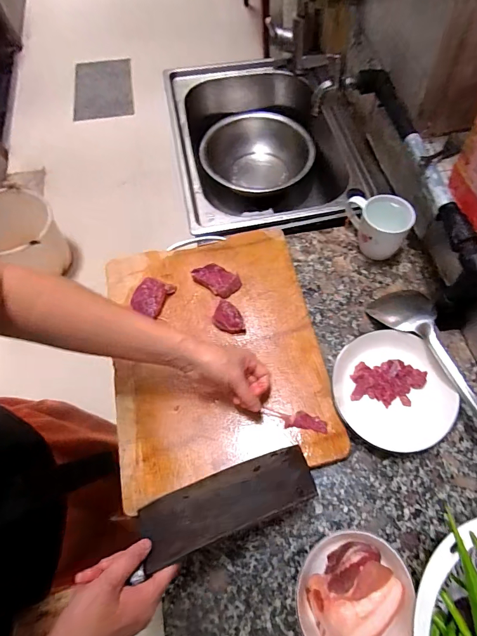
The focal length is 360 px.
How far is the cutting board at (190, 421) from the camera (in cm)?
53.2
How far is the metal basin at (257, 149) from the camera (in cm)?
95.7
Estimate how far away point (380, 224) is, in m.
0.571
